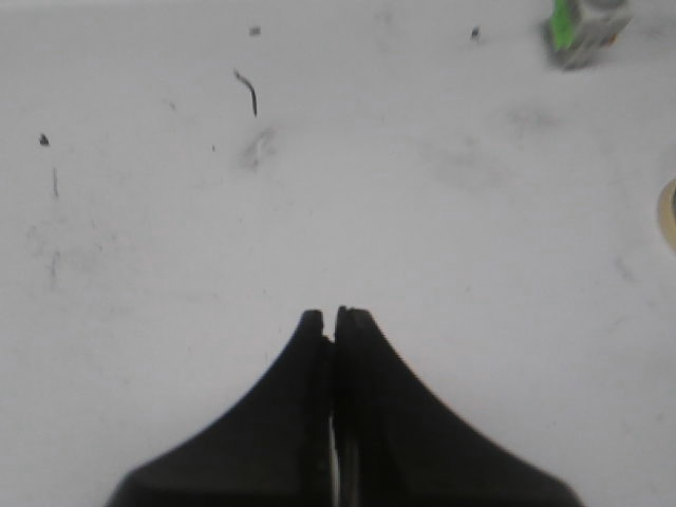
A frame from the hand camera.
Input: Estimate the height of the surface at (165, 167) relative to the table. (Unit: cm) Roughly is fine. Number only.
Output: 0
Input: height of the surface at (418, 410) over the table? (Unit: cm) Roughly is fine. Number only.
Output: 20
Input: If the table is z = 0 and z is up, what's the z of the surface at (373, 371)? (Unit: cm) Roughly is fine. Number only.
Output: 19
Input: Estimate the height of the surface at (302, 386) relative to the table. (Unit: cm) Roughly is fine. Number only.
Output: 20
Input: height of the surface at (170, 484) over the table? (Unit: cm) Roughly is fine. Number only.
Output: 22
